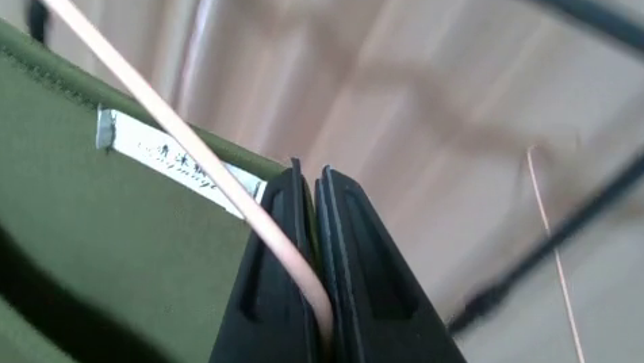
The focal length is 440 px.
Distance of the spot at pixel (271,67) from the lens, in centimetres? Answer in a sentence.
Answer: The spot at pixel (271,67) lies at roughly 74.1cm from the camera.
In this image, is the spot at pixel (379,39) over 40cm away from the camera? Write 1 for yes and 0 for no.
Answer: 1
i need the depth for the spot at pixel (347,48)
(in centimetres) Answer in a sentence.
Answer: In this image, the depth of the spot at pixel (347,48) is roughly 69.1cm.
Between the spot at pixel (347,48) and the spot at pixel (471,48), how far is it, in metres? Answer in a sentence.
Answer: The 3D distance between the spot at pixel (471,48) and the spot at pixel (347,48) comes to 0.177m.
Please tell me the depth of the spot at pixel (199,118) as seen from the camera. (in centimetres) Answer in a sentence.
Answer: In this image, the depth of the spot at pixel (199,118) is roughly 83.9cm.
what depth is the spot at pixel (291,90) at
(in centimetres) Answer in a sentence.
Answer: The spot at pixel (291,90) has a depth from the camera of 75.3cm.
